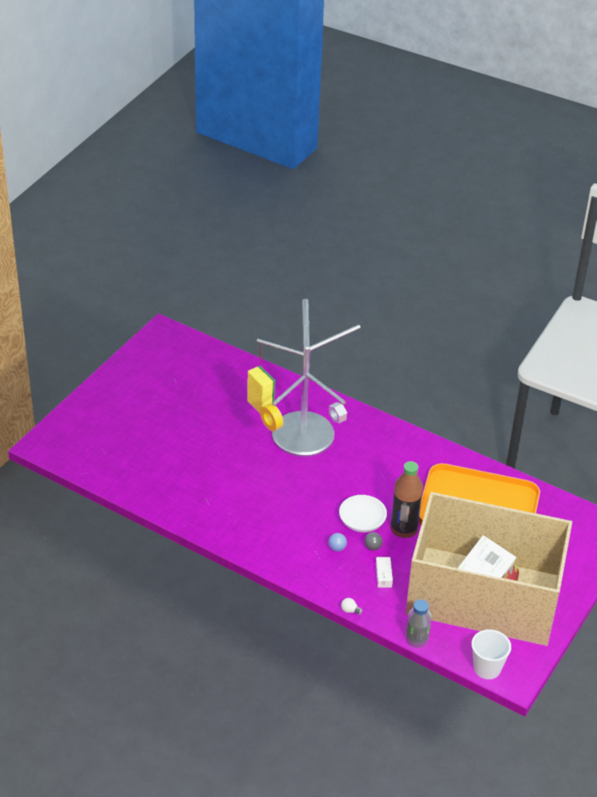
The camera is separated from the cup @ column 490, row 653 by 321 cm.
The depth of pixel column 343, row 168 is 586 cm.
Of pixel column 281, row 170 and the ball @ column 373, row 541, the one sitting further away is pixel column 281, row 170.
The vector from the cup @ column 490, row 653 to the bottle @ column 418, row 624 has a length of 16 cm.
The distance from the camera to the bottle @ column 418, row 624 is 319 cm.
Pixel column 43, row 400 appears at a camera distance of 489 cm.
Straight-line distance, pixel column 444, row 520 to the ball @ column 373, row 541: 16 cm.
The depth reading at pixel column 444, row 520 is 337 cm.
